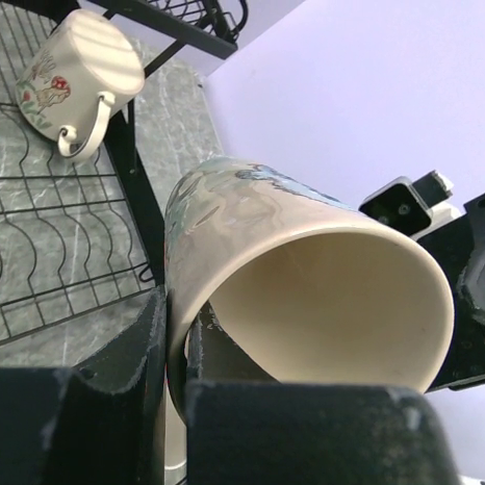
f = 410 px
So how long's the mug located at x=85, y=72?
Approx. 5.7 inches.

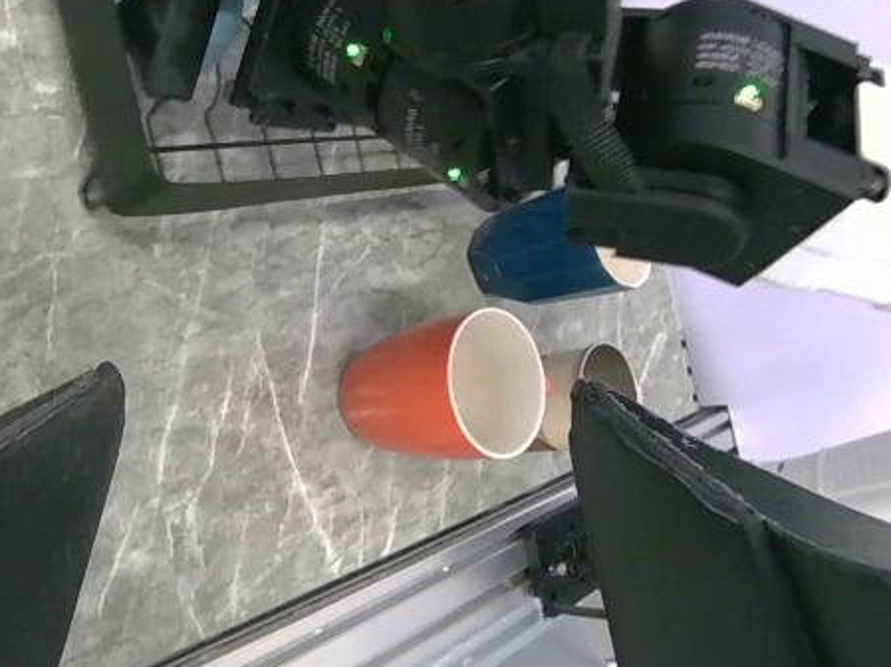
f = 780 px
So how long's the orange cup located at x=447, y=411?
Approx. 4.8 inches.

